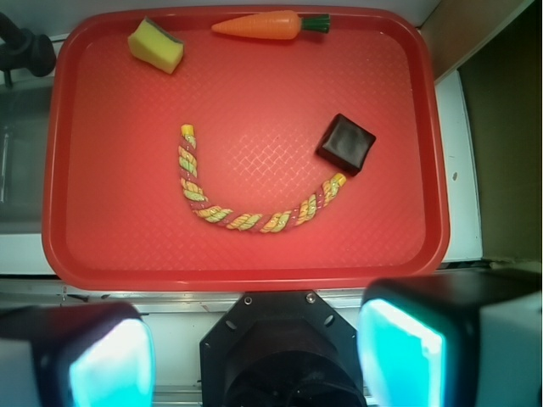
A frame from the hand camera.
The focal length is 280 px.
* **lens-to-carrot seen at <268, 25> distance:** 282 mm
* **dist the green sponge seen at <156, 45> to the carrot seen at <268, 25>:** 116 mm
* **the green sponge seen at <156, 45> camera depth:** 268 mm
